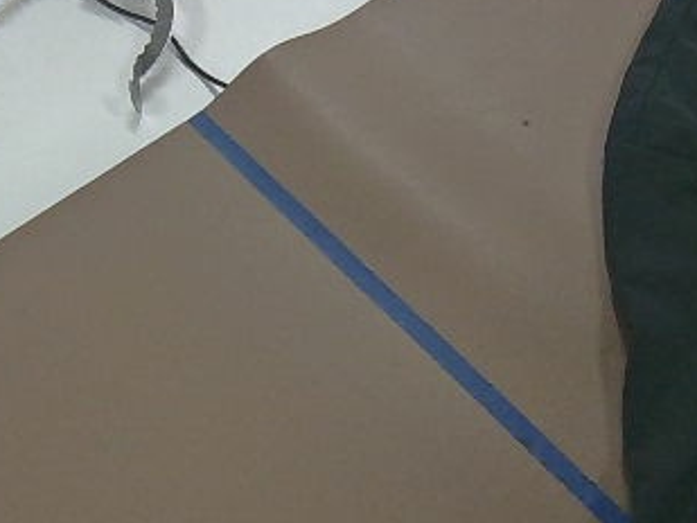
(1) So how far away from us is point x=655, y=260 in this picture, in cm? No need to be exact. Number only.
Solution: 48
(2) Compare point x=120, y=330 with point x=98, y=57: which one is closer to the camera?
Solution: point x=120, y=330
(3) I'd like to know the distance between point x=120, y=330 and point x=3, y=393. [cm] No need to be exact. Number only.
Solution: 6
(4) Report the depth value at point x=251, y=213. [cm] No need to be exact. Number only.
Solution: 50
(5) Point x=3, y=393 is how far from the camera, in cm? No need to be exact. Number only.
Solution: 45
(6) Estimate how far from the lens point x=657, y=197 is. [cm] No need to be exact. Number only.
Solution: 50
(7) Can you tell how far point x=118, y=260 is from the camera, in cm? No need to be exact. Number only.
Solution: 49
